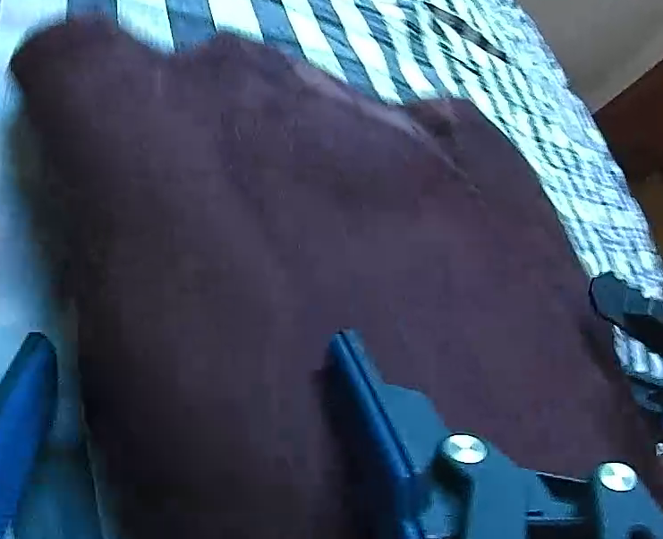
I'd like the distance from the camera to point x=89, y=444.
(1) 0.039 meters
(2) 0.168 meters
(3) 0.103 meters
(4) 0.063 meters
(3) 0.103 meters
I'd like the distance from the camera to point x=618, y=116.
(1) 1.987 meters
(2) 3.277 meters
(1) 1.987 meters
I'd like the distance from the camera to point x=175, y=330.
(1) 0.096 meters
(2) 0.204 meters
(1) 0.096 meters
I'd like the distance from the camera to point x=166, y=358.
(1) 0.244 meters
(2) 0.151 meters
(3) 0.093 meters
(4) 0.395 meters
(3) 0.093 meters
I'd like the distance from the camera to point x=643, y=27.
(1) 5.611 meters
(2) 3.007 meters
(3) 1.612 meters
(3) 1.612 meters
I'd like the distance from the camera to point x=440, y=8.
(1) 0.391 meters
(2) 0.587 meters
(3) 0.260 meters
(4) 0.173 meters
(1) 0.391 meters
